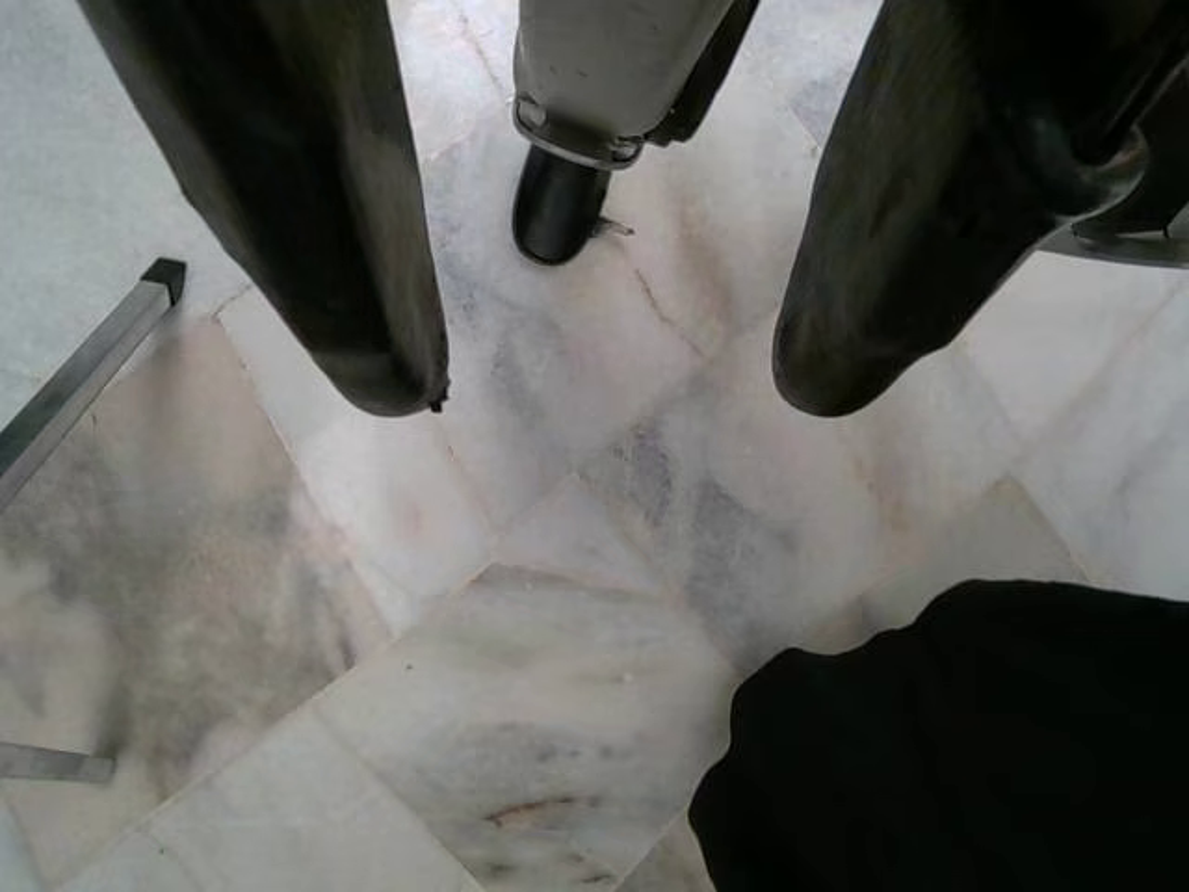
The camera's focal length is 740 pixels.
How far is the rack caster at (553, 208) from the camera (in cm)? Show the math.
Physical size ≈ 7.0 cm
Edges: (515, 196), (598, 224)
Size in the image = sqrt((598 - 515)^2 + (224 - 196)^2) = 88 px
Depth = focal length * physical size / size in the image = 740 * 7.0 / 88 = 58.9 cm
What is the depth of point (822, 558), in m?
0.698
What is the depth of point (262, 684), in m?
0.643
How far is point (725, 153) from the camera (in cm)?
63.8
